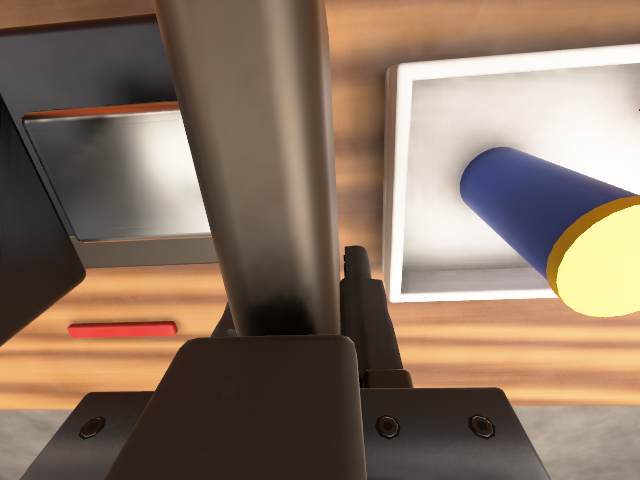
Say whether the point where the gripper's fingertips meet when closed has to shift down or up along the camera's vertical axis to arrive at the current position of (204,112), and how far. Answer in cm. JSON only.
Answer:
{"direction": "up", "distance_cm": 3.5}

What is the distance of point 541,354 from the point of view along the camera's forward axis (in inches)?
14.38

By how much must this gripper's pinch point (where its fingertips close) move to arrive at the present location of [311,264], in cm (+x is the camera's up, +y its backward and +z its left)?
(1.1, 9.7, -0.1)

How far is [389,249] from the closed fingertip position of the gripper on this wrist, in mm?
111

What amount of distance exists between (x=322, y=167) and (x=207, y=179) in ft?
0.065

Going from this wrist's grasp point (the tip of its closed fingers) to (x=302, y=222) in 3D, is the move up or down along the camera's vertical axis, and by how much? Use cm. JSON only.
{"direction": "up", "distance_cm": 1.9}

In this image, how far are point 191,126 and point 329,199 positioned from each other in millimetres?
27

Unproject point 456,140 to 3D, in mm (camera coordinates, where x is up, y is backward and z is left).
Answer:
(78, -245, -107)

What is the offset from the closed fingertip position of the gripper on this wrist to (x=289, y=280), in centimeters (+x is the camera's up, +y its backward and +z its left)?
(0.8, 9.6, 0.3)

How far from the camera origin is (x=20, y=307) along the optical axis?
17.1 cm

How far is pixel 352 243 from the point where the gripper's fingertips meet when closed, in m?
0.157

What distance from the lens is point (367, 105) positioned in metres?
0.252

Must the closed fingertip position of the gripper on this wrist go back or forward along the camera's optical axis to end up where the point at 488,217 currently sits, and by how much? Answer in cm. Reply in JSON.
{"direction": "forward", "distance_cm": 5.7}

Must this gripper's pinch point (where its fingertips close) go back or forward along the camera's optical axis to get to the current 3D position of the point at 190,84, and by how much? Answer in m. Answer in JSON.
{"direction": "back", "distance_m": 0.111}

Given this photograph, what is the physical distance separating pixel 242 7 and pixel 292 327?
56 mm

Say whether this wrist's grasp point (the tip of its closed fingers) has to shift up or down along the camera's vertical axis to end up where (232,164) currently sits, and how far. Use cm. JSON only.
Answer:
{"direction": "up", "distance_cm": 2.8}

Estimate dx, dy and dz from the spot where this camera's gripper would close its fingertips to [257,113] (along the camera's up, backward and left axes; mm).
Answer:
(35, 110, 7)

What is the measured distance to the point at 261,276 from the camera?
0.061 metres

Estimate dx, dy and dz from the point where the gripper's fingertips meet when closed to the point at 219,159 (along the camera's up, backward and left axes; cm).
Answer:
(2.9, 10.6, 1.4)

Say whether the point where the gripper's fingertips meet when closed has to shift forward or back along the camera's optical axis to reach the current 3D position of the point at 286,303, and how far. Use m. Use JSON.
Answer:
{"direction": "back", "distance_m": 0.094}
